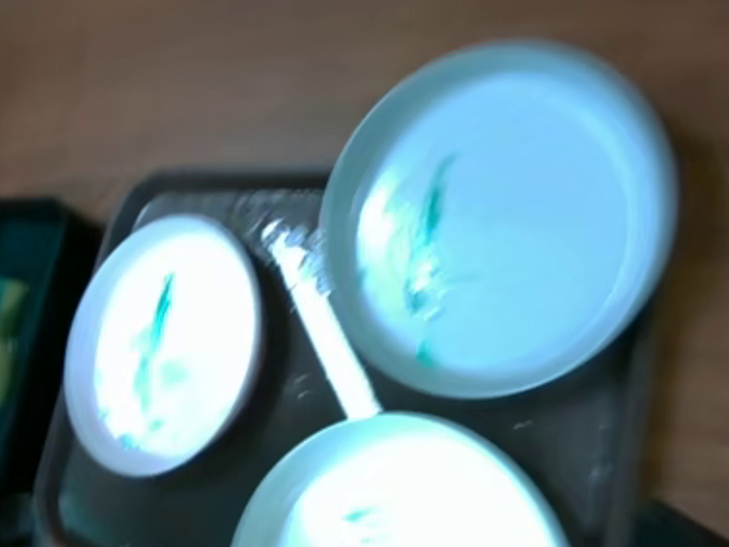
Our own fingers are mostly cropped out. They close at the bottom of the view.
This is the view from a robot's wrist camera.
my fingertips and the white plate near [165, 339], less than 77 cm apart?
Yes.
